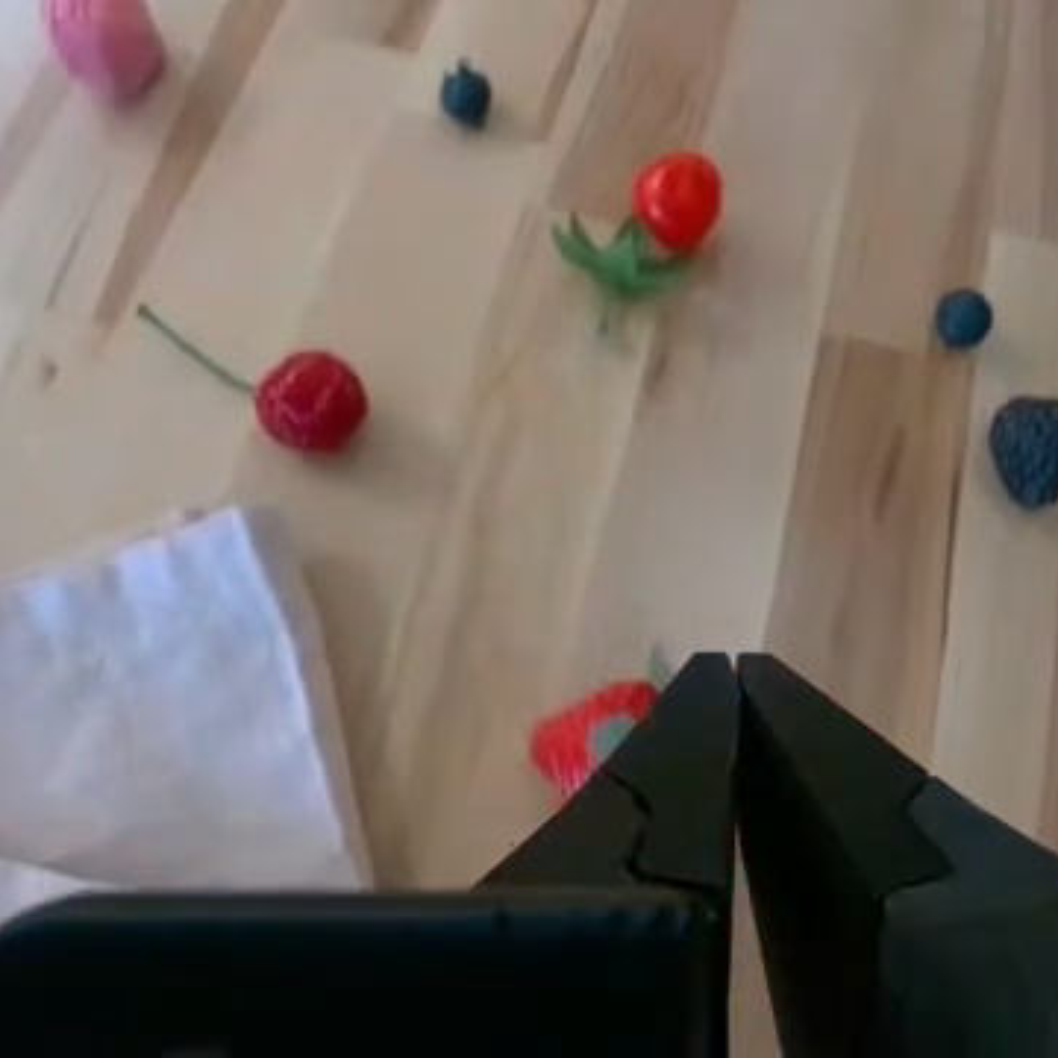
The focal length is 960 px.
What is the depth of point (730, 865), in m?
0.063
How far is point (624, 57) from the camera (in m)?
0.293
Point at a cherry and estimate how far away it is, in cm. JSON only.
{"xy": [312, 404], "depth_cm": 22.4}
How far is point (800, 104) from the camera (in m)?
0.293
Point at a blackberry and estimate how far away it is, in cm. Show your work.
Position in the image: (1035, 448)
Edges: (1028, 506), (1041, 401)
Size in the image = √((1041 - 1028)² + (506 - 401)²) = 106 px
Physical size ≈ 2.6 cm
Distance from the camera = focal length · physical size / size in the image = 960 · 2.6 / 106 = 23.5 cm
